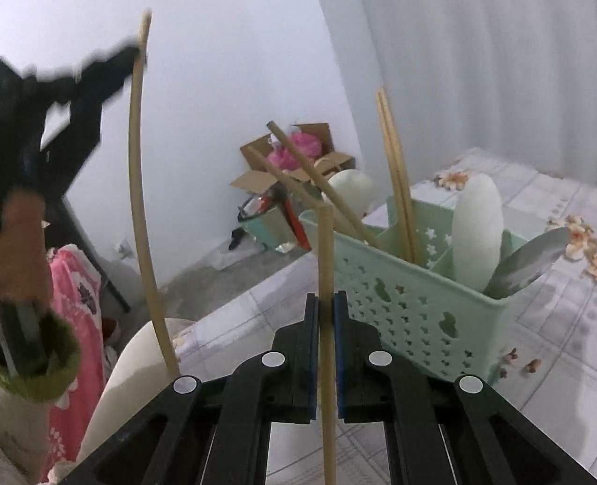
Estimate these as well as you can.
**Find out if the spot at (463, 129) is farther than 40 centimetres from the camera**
Yes.

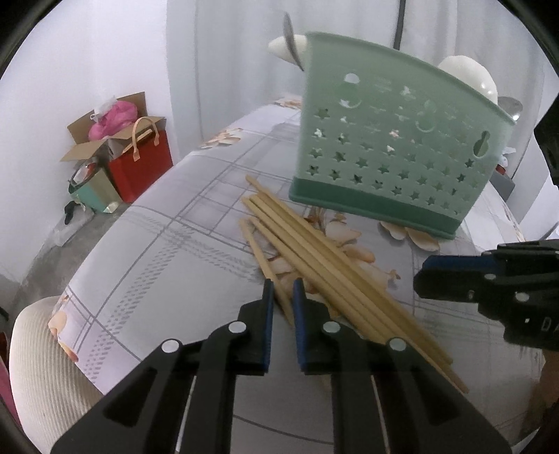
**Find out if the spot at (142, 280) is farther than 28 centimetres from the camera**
No.

